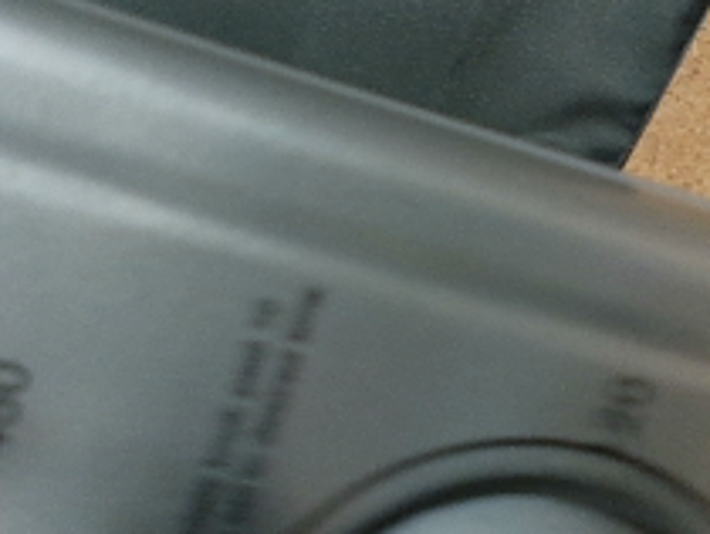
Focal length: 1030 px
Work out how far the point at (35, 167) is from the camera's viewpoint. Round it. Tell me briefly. About 0.07 m from the camera.
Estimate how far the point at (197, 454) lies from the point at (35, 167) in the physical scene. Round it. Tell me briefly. approx 0.02 m
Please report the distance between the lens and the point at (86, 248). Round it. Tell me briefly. About 0.07 m from the camera.
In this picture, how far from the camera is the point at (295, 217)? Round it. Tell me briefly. Somewhere near 0.07 m.
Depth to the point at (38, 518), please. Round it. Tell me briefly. Estimated at 0.07 m.
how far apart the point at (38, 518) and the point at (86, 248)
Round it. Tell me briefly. 0.02 m
